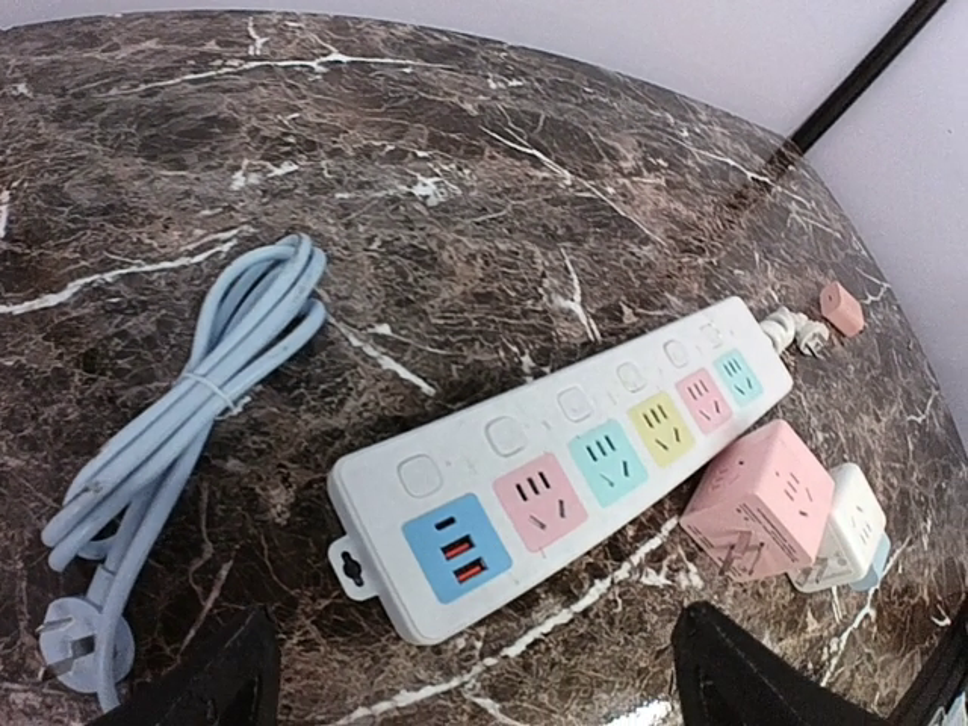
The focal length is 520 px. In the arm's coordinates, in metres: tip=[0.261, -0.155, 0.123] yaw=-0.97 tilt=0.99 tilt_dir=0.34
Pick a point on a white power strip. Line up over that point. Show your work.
White power strip: pixel (462, 510)
Spot straight below the gripper: (377, 637)
Error right in the picture ~ 0.026 m
Error up in the picture ~ 0.050 m
Picture right, in the arm's axes = (cos(yaw), sin(yaw)) = (cos(-0.97), sin(-0.97)) = (0.565, -0.825)
Picture up, in the arm's axes = (-sin(yaw), cos(yaw)) = (0.825, 0.565)
Move = error right * picture right + error up * picture up = 0.026 * (0.565, -0.825) + 0.050 * (0.825, 0.565) = (0.056, 0.007) m
Target = tip + move = (0.261, -0.155) + (0.056, 0.007) = (0.317, -0.148) m
Length of the move = sqrt(0.056**2 + 0.007**2) = 0.056 m
Lined up to begin with (within 0.02 m)? 0.056 >= 0.02, so no
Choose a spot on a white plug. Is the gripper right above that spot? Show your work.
White plug: pixel (858, 521)
Spot straight below the gripper: (377, 637)
Error right in the picture ~ 0.263 m
Error up in the picture ~ 0.039 m
Picture right, in the arm's axes = (cos(yaw), sin(yaw)) = (cos(-0.97), sin(-0.97)) = (0.565, -0.825)
Picture up, in the arm's axes = (-sin(yaw), cos(yaw)) = (0.825, 0.565)
Move = error right * picture right + error up * picture up = 0.263 * (0.565, -0.825) + 0.039 * (0.825, 0.565) = (0.181, -0.195) m
Target = tip + move = (0.261, -0.155) + (0.181, -0.195) = (0.442, -0.350) m
Length of the move = sqrt(0.181**2 + (-0.195)**2) = 0.266 m
Lined up (within 0.02 m)? 0.266 >= 0.02, so no
